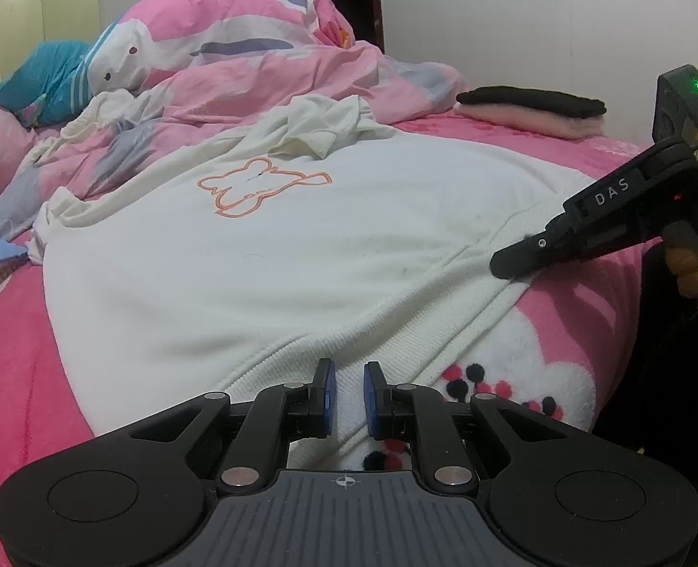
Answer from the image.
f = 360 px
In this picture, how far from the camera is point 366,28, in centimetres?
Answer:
191.6
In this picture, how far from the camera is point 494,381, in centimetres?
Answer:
15.7
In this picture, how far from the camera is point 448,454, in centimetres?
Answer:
6.8
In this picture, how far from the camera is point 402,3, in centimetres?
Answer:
161.6
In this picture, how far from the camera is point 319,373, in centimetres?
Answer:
12.5
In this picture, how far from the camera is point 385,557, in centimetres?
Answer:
4.2
